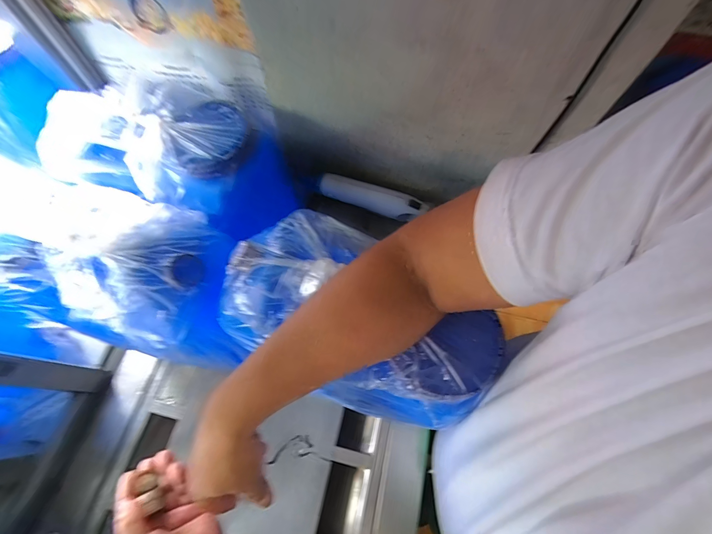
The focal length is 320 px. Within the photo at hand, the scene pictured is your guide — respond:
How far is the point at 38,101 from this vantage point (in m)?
0.568

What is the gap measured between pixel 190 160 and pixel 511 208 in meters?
0.385

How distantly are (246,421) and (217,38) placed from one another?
0.475 meters

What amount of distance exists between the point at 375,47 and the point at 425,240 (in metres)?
0.248

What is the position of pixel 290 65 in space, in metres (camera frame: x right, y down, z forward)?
(-0.081, -0.248, 0.395)

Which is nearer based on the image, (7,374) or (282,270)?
(282,270)

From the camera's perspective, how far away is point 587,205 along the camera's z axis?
0.172m

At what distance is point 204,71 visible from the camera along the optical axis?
48.7cm

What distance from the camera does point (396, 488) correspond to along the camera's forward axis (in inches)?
24.38

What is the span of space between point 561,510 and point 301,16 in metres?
0.480

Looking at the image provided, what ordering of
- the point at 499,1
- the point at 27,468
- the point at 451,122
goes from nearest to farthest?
the point at 499,1 → the point at 451,122 → the point at 27,468

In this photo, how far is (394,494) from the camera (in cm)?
61.4

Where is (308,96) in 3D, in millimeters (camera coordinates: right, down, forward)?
(-64, -229, 431)

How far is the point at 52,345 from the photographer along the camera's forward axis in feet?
2.051

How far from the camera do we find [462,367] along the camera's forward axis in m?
0.305

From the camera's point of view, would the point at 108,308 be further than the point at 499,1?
Yes

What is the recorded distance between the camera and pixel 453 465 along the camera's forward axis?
32.5cm

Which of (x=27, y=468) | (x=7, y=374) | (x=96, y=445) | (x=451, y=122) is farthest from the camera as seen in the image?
(x=96, y=445)

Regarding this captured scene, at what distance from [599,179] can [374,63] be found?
30.2cm

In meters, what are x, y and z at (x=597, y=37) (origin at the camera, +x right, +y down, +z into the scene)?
(0.233, -0.222, 0.311)

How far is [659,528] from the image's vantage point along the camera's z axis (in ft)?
0.448

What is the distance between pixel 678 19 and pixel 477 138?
201 millimetres

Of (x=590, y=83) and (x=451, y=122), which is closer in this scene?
(x=590, y=83)
